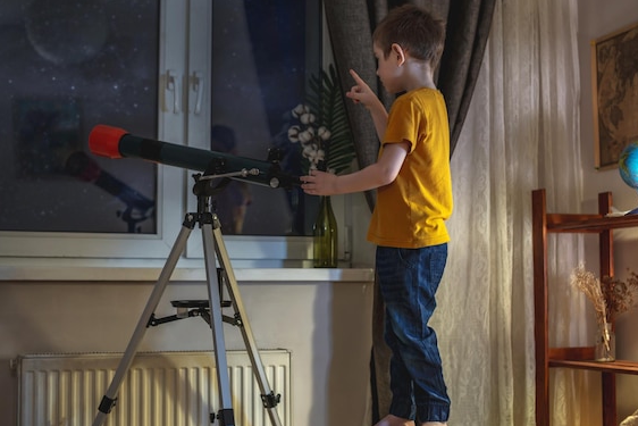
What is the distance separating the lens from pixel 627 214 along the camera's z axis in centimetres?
260

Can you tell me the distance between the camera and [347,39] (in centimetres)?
288

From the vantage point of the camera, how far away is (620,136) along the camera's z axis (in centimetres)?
286

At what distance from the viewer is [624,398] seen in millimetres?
2863

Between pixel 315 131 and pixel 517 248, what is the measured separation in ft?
2.51

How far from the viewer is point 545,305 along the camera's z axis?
9.26 ft

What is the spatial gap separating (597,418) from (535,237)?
25.9 inches

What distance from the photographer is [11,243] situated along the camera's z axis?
108 inches

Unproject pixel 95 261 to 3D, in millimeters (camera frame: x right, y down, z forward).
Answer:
(-695, 152, 2834)

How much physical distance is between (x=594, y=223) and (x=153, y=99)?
1.43 m

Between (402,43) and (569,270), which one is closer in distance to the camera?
(402,43)

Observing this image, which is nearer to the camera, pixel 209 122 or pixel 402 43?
pixel 402 43

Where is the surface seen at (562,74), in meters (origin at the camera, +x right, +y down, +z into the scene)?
(0.81, -0.46, 3.01)

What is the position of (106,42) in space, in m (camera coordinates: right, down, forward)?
(-0.68, -0.55, 2.92)

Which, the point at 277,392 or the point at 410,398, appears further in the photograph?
the point at 277,392

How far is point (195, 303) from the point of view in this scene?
239 cm

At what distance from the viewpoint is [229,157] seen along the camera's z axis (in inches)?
90.7

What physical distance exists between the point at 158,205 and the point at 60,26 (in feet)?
2.09

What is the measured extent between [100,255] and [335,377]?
2.74 ft

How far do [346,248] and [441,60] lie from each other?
700mm

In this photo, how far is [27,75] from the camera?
2817 mm
